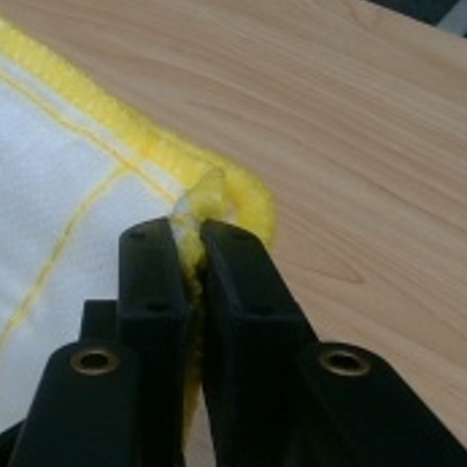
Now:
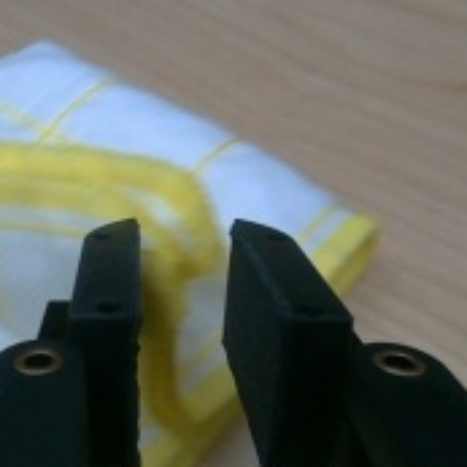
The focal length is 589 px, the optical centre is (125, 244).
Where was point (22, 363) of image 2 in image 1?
on the gripper
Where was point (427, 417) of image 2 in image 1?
on the gripper
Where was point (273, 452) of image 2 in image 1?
on the gripper
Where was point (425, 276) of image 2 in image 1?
out of view
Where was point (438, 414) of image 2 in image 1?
on the gripper
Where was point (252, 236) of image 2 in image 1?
on the gripper
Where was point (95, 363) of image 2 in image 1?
on the gripper
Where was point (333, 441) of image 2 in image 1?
on the gripper
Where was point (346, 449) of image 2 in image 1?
on the gripper
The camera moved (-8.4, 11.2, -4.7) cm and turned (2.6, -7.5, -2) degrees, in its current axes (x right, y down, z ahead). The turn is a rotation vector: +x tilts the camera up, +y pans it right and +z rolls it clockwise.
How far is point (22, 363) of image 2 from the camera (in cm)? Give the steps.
Match in image 1: it moves with the camera, so can't triangulate
Depth by eye ≈ 6.9 cm
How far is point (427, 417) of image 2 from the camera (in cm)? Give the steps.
Match in image 1: it moves with the camera, so can't triangulate
Depth by eye ≈ 5.9 cm
